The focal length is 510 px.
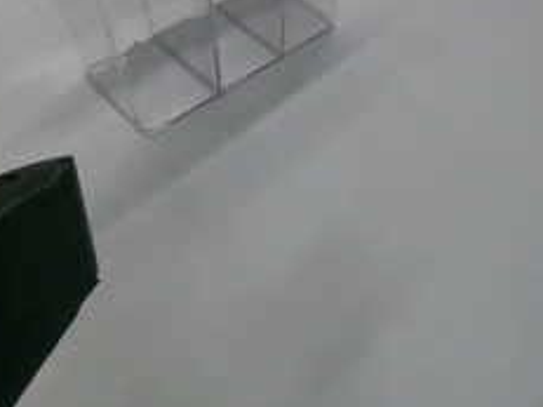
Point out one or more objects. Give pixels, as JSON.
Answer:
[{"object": "clear box", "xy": [203, 24]}]

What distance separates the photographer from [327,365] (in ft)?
0.598

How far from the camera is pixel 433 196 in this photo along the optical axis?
22.3cm

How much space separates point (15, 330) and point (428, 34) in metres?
0.272

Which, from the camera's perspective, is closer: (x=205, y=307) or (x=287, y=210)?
(x=205, y=307)

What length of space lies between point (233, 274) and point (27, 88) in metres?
0.146

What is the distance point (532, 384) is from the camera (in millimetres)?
176

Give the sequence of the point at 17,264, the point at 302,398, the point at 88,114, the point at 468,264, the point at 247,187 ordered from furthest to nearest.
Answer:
the point at 88,114 > the point at 247,187 > the point at 468,264 > the point at 302,398 > the point at 17,264

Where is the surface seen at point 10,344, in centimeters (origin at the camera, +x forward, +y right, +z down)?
(6.9, -3.4, 1.9)

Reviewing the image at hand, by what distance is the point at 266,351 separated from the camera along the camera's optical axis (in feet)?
0.610

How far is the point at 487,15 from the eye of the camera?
0.295 m

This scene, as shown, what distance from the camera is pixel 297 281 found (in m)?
0.201

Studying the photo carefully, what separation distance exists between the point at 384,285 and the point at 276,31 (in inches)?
5.39

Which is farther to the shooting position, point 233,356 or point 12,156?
point 12,156

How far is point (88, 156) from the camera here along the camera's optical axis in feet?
0.780

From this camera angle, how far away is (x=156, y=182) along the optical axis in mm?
229

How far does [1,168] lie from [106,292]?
0.269ft

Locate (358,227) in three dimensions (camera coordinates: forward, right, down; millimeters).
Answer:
(215, 37, 10)
